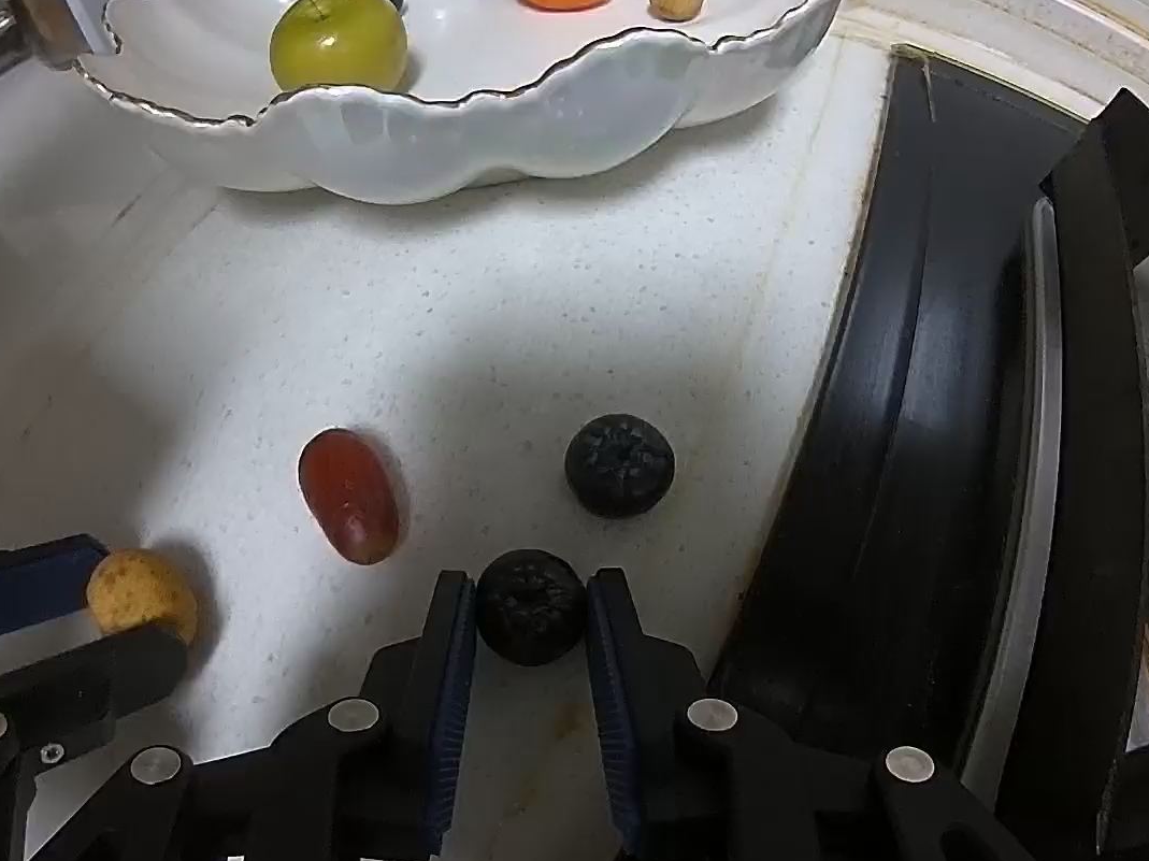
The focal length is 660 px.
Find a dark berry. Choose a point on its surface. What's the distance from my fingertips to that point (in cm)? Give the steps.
Where the fingertips would meet: at (535, 593), depth: about 12.9 cm
Dark berry: at (532, 607), depth: about 11.5 cm
Ahead = object depth - fingertip depth = 11.5 - 12.9 = -1.4 cm
Right of the fingertips: about -0.1 cm
Down from the fingertips: about -0.1 cm
Straight-line distance = sqrt(ahead^2 + right^2 + down^2) = sqrt((-1.4)^2 + (-0.1)^2 + (-0.1)^2) = 1.4 cm
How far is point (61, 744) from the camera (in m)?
0.083
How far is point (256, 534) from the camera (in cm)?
14.4
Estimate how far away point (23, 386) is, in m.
0.181
